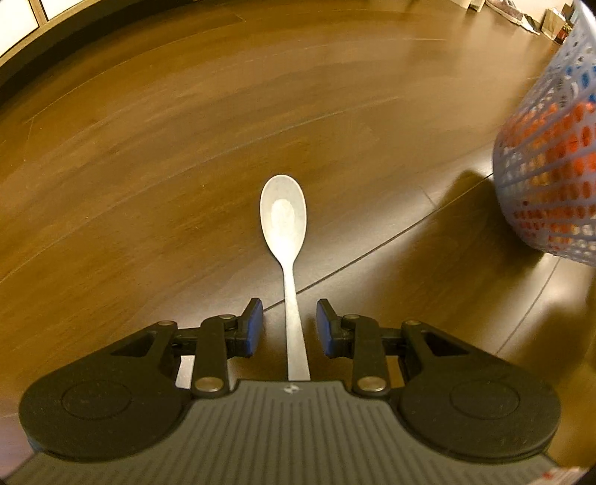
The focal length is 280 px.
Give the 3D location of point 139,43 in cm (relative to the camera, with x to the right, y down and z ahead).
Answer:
(-24.8, -33.1, 29.7)

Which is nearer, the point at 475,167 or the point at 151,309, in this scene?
the point at 151,309

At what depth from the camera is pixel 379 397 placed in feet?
0.198

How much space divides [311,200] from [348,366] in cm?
11.9

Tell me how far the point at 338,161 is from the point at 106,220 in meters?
0.198

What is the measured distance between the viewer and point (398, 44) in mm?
346

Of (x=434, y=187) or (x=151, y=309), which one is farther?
(x=434, y=187)

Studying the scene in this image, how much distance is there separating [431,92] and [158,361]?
0.392 metres

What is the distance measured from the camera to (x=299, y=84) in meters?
0.263

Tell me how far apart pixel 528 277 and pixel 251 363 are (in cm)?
26.4

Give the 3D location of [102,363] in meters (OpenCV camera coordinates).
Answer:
(-0.056, 0.033, 0.063)

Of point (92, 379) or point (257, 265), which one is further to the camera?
point (257, 265)

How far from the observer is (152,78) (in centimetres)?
25.7

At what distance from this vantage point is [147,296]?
6.67 inches

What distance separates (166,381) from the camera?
62 mm

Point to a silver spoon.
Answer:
[283,216]

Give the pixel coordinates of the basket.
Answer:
[551,149]

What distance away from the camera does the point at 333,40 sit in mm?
319

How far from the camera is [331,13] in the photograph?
371mm
